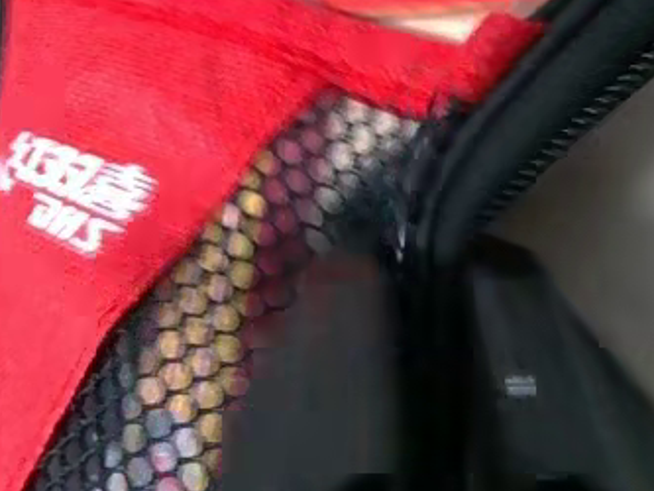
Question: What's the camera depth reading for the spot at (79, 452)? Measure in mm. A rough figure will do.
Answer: 109

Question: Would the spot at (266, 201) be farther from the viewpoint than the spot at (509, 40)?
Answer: Yes.

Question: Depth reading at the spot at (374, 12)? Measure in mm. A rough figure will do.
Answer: 103

